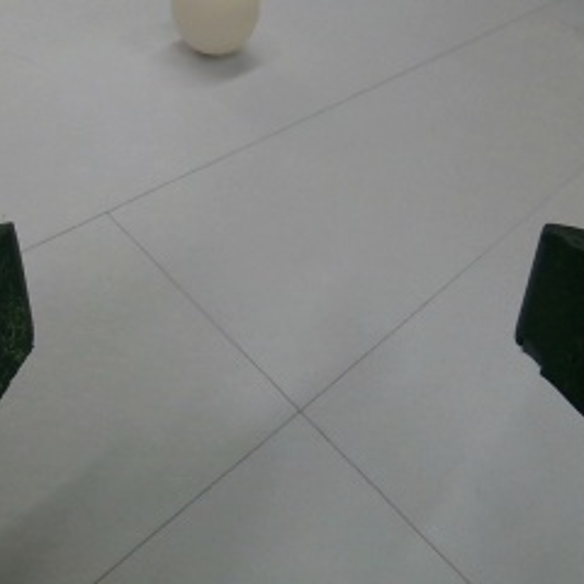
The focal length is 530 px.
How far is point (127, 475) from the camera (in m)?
0.121
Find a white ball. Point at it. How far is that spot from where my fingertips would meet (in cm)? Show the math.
Where the fingertips would meet: at (263, 269), depth ≈ 10.8 cm
White ball: at (208, 35), depth ≈ 22.8 cm
Forward = object depth − fingertip depth = 22.8 − 10.8 = 12.0 cm
Right of the fingertips ≈ -1.9 cm
Down from the fingertips ≈ -10.7 cm
Straight-line distance = √(forward² + right² + down²) = √(12.0² + (-1.9)² + (-10.7)²) = 16.2 cm
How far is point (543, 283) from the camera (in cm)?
8.7
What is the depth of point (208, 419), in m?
0.133
